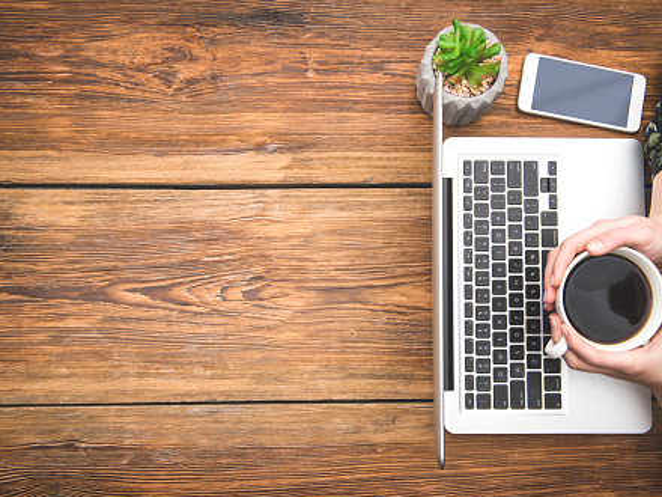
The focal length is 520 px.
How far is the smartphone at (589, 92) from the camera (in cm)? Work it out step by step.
Opposite edges: (520, 81), (643, 105)
Actual size parallel to the image plane ≈ 18.8 cm
Apparent size = √((643 − 520)² + (105 − 81)²) = 125 px
Depth = focal length × actual size ÷ apparent size = 520 × 18.8 ÷ 125 = 78.2 cm
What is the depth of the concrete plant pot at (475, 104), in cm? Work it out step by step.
Opposite edges: (452, 25), (452, 125)
Actual size parallel to the image plane ≈ 13.6 cm
Apparent size = 125 − 25 = 100 px
Depth = focal length × actual size ÷ apparent size = 520 × 13.6 ÷ 100 = 70.7 cm
